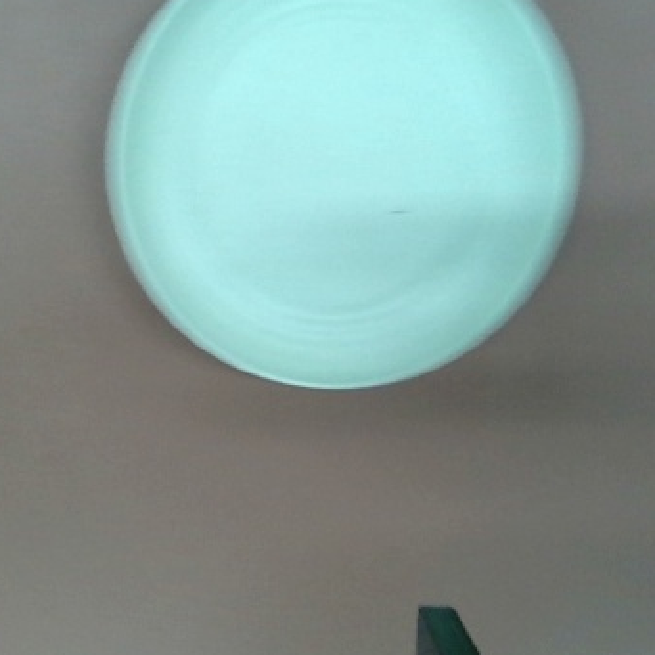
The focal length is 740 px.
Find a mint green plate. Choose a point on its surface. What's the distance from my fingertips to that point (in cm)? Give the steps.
Where the fingertips would meet: pixel (205, 619), depth ≈ 16.4 cm
Mint green plate: pixel (345, 127), depth ≈ 37.9 cm
Ahead = object depth − fingertip depth = 37.9 − 16.4 = 21.5 cm
Right of the fingertips ≈ 5.8 cm
Down from the fingertips ≈ -17.4 cm
Distance = √(ahead² + right² + down²) = √(21.5² + 5.8² + (-17.4)²) = 28.3 cm
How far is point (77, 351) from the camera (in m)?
0.427
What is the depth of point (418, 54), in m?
0.366
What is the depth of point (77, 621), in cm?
48.7
